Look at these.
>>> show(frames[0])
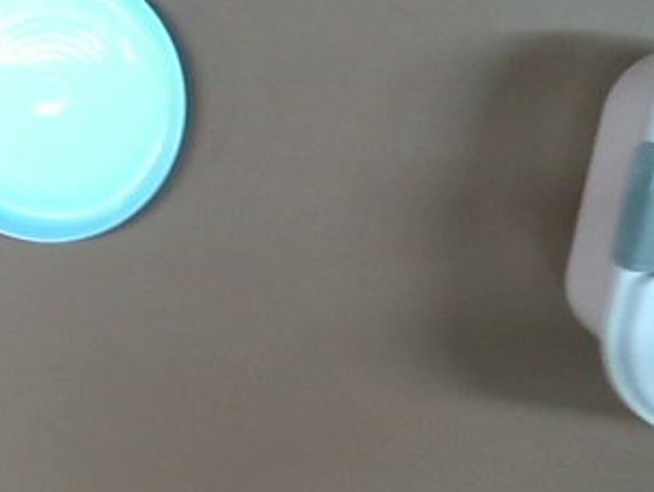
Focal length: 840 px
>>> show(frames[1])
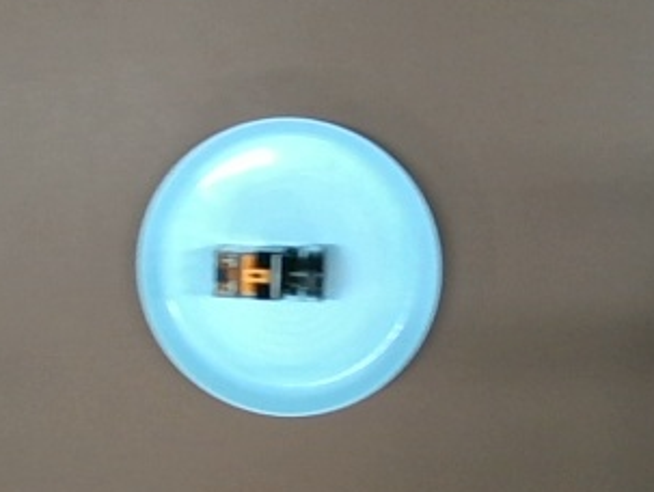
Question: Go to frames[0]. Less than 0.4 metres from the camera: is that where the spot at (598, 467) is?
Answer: no

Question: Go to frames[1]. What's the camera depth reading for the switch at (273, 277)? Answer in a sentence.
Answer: That's 0.497 metres.

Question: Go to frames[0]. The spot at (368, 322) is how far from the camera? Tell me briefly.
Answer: Looks like 0.598 metres.

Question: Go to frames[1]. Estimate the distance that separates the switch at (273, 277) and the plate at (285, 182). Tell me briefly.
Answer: Straight line: 0.063 metres.

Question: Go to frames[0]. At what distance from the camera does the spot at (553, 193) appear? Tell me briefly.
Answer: 0.594 metres or so.

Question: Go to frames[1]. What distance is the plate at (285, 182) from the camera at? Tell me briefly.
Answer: 0.522 metres, roughly.

